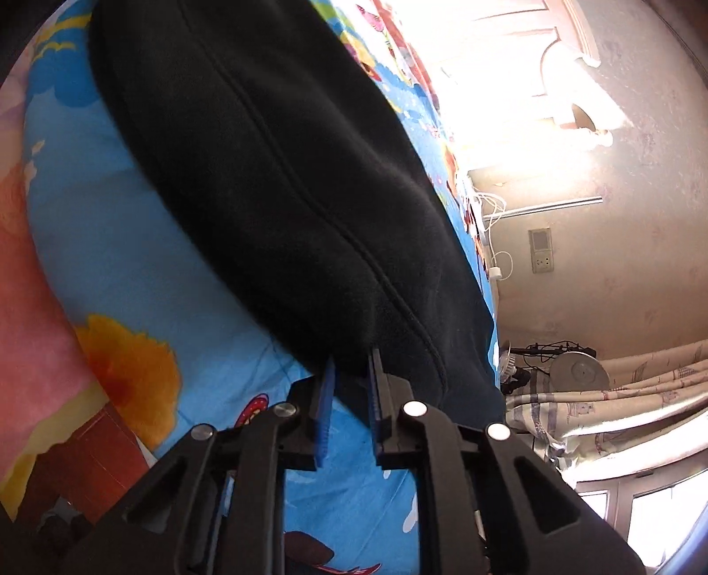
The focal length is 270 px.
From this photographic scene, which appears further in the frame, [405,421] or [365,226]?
[365,226]

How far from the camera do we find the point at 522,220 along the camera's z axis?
804 mm

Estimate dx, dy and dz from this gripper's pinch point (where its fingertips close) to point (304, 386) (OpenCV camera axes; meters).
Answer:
(-0.017, -0.001, -0.037)

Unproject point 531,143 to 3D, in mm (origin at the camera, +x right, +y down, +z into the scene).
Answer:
(568, -472, 633)

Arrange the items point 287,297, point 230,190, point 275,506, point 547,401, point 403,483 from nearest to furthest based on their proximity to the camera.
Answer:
point 275,506 → point 230,190 → point 287,297 → point 403,483 → point 547,401

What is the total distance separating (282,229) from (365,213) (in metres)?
0.044

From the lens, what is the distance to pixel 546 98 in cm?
51.7

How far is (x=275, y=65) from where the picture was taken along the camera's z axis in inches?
4.03

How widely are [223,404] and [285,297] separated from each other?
2.05 inches

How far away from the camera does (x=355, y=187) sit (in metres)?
0.122

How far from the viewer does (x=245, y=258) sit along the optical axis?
100 mm

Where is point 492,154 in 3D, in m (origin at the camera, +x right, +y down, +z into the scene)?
(0.455, -0.447, 0.721)

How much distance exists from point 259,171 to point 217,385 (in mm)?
85

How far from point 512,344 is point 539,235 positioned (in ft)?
1.675

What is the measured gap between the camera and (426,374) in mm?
156

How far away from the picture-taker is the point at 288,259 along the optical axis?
0.104m

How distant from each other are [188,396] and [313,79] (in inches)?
6.56

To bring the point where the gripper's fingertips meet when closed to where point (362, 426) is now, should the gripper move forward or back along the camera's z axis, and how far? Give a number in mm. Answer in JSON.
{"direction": "forward", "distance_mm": 33}

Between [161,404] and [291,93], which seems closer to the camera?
[161,404]

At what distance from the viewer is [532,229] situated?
0.799 m

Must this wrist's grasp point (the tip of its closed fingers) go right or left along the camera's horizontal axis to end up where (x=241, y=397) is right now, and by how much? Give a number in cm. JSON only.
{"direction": "left", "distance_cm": 4.6}

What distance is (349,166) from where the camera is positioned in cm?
12.0

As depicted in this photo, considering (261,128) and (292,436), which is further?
(261,128)

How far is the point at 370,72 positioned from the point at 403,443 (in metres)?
0.380

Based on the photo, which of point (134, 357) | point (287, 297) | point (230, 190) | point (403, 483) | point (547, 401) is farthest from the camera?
point (547, 401)

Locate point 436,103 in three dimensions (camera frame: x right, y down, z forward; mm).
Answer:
(177, -401, 461)

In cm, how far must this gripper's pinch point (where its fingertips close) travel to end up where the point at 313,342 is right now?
2.1
